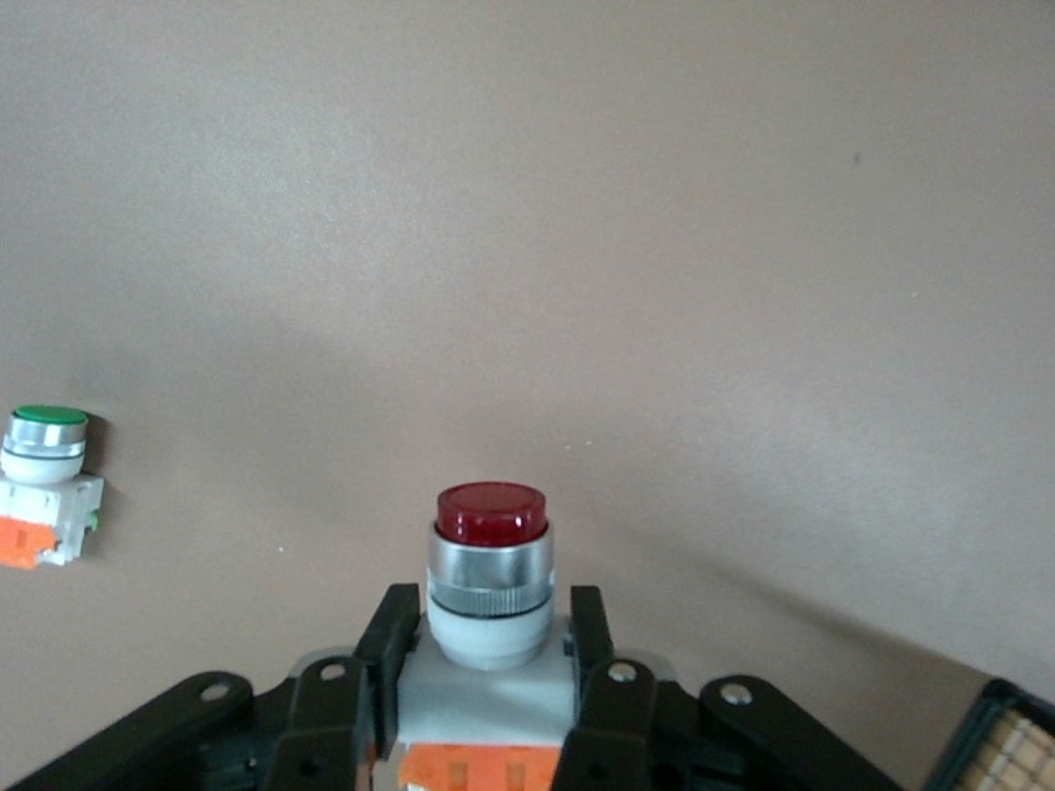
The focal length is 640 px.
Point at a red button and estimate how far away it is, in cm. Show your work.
Position in the image: (488, 511)
Edges: (439, 514), (544, 514)
Apparent size = 544 − 439 = 105 px
True size ≈ 2.2 cm
Depth = focal length × true size / apparent size = 640 × 2.2 / 105 = 13.4 cm
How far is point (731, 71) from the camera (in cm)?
27.5
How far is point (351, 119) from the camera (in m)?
0.27
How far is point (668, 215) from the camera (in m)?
0.28
